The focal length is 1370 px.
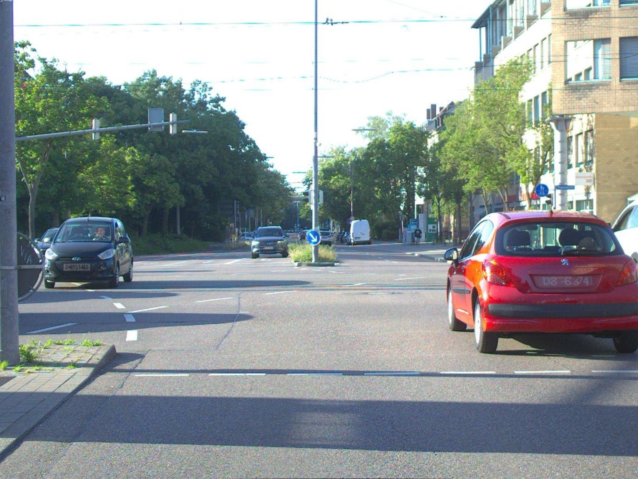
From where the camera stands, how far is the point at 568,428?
31.5 feet

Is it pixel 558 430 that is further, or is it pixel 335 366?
pixel 335 366

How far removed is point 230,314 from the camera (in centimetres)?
2021

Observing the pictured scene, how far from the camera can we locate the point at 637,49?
2542 inches

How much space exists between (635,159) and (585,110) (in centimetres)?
1094

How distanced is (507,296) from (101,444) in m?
5.40

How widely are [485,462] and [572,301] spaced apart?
498 cm

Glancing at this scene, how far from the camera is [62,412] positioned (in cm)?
1039

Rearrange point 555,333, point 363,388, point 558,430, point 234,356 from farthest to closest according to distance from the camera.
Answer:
point 234,356
point 555,333
point 363,388
point 558,430

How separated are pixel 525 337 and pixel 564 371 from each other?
48cm

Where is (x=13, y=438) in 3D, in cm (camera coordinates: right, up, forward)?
(-204, -131, 913)

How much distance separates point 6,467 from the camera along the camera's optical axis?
8.28 metres

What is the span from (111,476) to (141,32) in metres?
24.7

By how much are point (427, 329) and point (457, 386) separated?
5273mm

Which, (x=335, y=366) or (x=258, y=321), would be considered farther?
(x=258, y=321)

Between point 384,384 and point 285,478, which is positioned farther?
point 384,384

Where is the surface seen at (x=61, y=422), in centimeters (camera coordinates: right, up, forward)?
(-189, -133, 1002)

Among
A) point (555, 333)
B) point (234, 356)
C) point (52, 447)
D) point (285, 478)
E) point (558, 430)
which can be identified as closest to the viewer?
point (285, 478)

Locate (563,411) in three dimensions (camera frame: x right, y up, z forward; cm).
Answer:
(187, -131, 1043)

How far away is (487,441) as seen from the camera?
356 inches

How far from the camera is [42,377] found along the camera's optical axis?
41.0 ft

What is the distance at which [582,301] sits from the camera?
13.0 meters

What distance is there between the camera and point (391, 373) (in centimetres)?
1274
